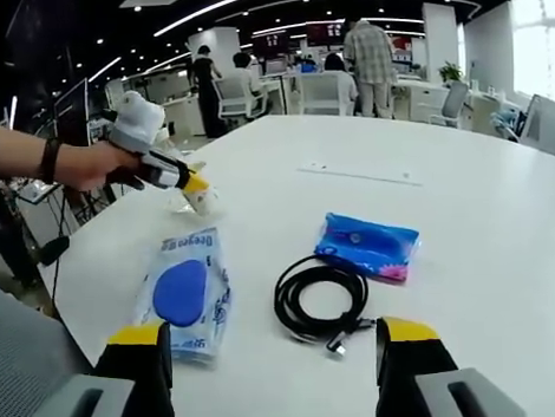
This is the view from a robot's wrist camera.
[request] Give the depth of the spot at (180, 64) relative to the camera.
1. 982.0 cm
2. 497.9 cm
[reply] 2.
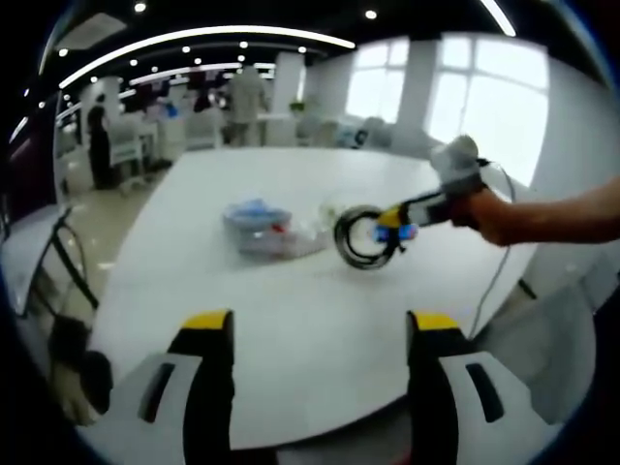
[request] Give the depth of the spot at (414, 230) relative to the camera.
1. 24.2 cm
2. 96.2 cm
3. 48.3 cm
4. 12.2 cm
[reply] 3.
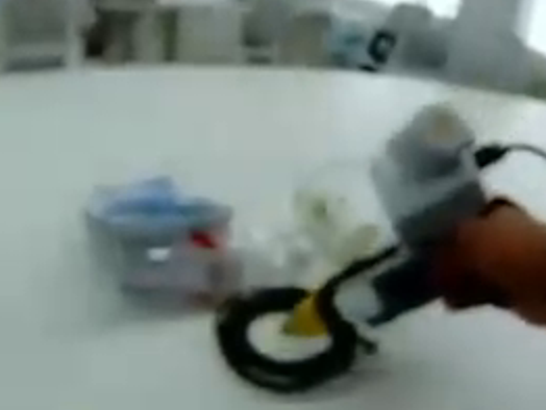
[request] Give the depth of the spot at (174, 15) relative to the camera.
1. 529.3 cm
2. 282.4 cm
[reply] 2.
